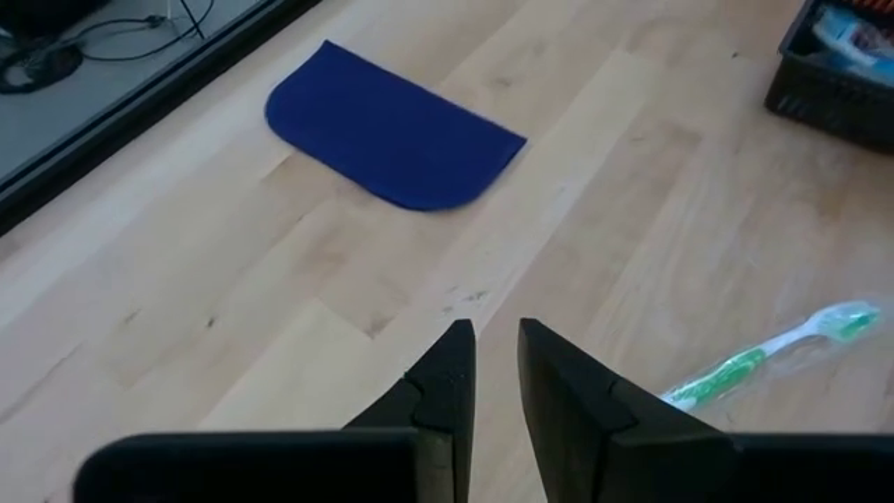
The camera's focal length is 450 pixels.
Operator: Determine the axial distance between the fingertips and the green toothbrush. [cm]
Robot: 12.5 cm.
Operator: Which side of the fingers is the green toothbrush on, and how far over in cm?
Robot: Right by 20.7 cm.
